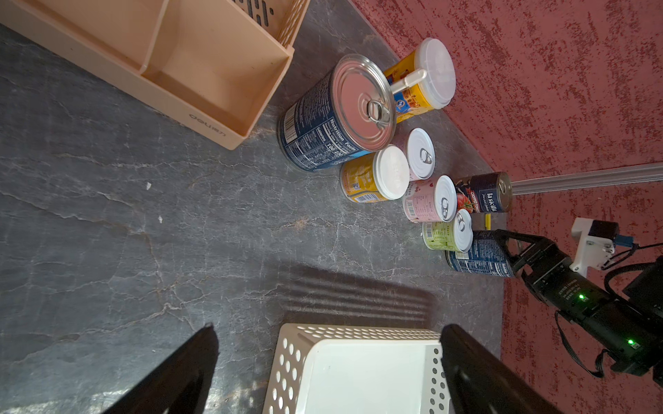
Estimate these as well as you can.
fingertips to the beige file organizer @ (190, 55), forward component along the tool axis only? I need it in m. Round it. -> 0.20 m along the approach axis.
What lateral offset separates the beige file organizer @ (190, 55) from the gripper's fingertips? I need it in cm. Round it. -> Close to 13 cm to the left.
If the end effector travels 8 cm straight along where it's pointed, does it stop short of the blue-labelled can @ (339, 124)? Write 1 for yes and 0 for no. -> 1
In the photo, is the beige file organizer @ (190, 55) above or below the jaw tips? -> In the photo, the beige file organizer @ (190, 55) is above the jaw tips.
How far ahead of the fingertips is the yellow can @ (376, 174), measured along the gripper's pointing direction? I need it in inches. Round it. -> Something like 8 in.
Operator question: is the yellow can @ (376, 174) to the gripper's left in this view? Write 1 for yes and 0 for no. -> 0
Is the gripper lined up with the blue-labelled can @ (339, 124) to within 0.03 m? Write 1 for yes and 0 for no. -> 0
